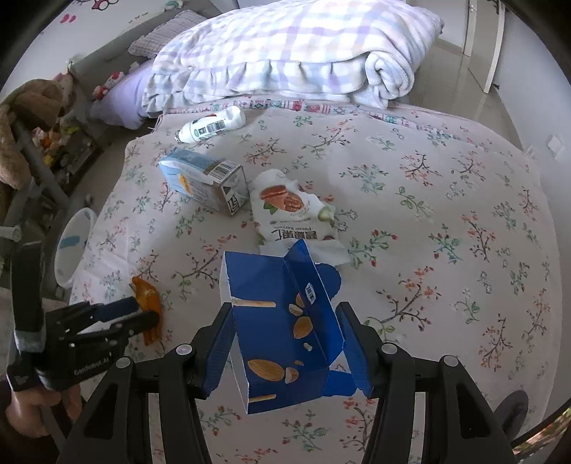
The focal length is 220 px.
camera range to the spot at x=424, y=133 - 0.237m
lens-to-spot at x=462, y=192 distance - 0.194m
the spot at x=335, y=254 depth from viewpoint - 0.178m
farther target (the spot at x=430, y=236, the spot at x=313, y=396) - The spot at x=430, y=236
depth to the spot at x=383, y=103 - 0.231m
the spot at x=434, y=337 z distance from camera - 0.149m
